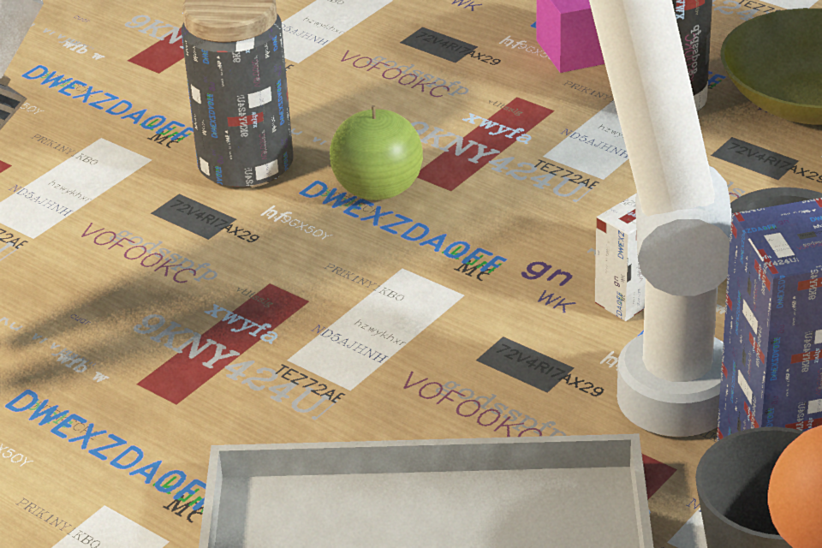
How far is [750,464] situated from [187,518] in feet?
1.110

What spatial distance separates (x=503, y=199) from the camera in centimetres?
150.7

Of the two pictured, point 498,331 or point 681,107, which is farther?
point 498,331

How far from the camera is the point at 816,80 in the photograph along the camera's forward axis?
1613 millimetres

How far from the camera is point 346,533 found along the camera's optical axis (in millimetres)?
1230

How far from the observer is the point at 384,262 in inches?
57.13

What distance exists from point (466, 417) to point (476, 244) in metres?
0.187

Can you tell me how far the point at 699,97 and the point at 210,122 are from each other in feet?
1.232

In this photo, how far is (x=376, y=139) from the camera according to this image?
1.473 m

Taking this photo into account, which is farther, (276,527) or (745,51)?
(745,51)

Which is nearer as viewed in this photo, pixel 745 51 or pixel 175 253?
pixel 175 253

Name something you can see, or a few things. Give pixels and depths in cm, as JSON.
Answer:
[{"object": "jar", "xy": [237, 90], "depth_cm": 147.5}]

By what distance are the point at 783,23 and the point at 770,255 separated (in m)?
0.528

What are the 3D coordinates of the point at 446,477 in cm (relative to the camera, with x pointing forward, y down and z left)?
(126.6, 12.4, -2.2)

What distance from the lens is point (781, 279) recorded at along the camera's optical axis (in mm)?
1134

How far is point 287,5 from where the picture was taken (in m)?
1.750

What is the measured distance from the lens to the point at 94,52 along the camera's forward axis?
1700 mm

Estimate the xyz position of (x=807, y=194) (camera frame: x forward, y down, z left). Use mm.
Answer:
(1455, -56, -279)
